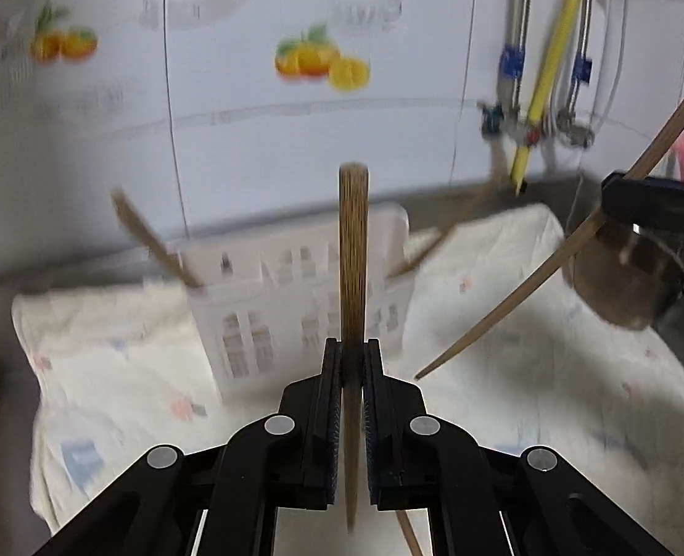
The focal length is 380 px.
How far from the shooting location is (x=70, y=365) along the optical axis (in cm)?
30.9

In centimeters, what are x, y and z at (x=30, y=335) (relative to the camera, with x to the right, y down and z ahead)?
(-31.4, 6.4, 28.5)

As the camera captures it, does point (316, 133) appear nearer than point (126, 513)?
No

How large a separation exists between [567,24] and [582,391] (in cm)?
43.7

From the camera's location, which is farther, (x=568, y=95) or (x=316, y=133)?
(x=568, y=95)

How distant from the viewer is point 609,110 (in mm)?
482

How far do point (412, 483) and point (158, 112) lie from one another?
334 mm

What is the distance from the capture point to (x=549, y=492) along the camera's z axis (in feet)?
0.182

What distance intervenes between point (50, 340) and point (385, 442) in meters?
0.381

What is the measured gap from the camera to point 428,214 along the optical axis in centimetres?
45.5

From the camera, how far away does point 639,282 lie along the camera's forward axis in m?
0.365

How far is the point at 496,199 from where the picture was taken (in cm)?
49.7

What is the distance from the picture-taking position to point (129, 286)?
1.068 feet

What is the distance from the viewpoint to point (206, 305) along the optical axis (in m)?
0.248

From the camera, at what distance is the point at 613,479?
250 mm

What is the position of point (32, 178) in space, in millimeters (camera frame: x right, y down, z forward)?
(-288, -86, 256)

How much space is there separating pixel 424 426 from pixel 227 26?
12.99 inches

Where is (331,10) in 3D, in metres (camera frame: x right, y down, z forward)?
(-0.011, -0.246, 0.289)

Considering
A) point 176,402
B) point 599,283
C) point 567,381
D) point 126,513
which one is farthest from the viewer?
point 599,283

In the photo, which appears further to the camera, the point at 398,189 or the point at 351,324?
the point at 398,189

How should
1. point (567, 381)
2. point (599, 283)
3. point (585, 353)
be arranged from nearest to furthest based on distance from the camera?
point (567, 381)
point (585, 353)
point (599, 283)

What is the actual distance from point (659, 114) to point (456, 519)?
0.661 meters

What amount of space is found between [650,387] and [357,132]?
457mm
